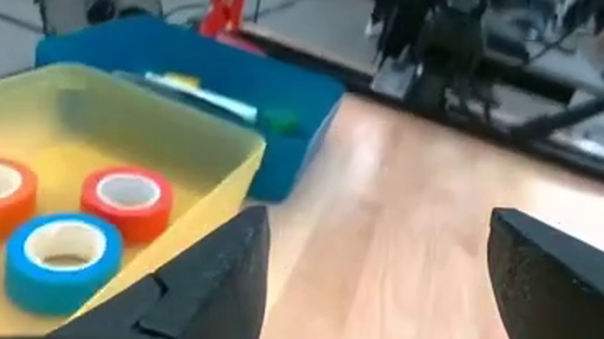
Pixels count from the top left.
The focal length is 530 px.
Operator: Report the horizontal and vertical correction that brings the gripper in line with the blue tape roll. (in millimeters) No need to be exact.
Robot: In the wrist camera view, aligning the jaws with the blue tape roll takes a move of 163 millimeters left and 114 millimeters down.
Operator: would 100 millimeters of forward travel leave the gripper short of the blue tape roll
Robot: yes
Operator: Which way should I jog the tool to line it up with the yellow plastic bin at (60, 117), left or right?
Robot: To grasp the yellow plastic bin, the jaws have to slide left.
